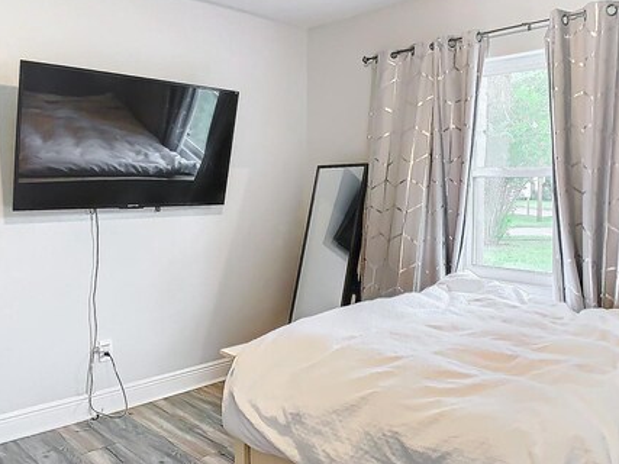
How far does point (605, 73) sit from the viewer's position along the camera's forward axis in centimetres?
244

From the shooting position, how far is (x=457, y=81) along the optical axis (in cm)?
304

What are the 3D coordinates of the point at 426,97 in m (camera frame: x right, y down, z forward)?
(0.70, -0.79, 3.17)

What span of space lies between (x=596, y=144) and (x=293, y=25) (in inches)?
93.6

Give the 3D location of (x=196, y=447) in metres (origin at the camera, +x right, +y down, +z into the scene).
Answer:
(-0.55, 1.06, 2.79)

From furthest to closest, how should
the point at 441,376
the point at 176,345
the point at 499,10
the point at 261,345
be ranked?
the point at 176,345
the point at 499,10
the point at 261,345
the point at 441,376

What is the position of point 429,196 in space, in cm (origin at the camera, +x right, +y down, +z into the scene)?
(71, -21, 317)

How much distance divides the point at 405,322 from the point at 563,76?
4.80ft

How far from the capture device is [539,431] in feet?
4.27

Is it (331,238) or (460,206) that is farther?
(331,238)

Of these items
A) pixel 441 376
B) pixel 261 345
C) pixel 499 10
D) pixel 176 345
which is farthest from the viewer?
pixel 176 345

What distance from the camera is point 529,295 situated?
271 cm

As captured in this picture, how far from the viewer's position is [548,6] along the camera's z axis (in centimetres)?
273

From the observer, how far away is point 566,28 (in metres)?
2.60

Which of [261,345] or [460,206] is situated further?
[460,206]

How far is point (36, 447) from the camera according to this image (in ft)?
9.36

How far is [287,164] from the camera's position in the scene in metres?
4.08

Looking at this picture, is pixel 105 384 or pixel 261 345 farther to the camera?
pixel 105 384

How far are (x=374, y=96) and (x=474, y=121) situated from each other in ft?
2.56

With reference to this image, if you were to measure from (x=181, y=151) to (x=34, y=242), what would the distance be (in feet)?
3.05

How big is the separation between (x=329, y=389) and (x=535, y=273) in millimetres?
1719

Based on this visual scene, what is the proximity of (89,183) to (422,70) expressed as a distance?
1977mm

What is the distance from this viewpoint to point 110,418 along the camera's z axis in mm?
3186
